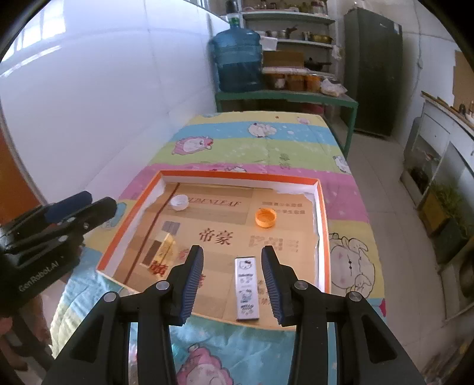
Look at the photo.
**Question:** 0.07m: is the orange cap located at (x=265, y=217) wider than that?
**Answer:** nope

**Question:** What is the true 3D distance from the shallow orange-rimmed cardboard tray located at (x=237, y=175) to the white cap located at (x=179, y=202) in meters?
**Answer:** My estimate is 0.108m.

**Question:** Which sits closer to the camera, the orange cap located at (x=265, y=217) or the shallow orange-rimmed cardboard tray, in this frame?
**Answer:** The orange cap is the nearer one.

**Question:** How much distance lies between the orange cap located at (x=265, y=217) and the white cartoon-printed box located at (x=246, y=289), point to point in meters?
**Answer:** Best guess: 0.110m.

